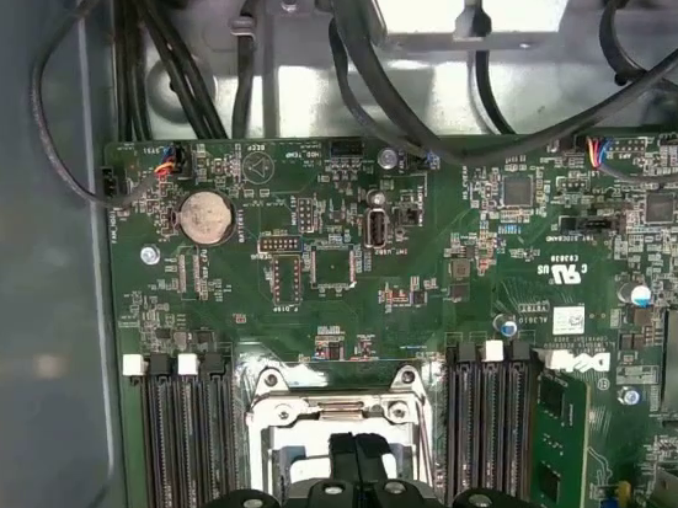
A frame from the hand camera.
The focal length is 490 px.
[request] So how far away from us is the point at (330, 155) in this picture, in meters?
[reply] 0.192 meters
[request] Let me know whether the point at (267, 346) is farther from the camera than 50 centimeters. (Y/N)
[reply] N
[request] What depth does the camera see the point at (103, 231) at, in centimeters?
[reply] 18.9 centimeters
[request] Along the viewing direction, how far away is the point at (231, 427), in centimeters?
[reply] 19.6 centimeters
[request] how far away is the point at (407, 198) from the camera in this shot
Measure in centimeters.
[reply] 19.5 centimeters
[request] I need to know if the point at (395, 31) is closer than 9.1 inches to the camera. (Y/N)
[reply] Y
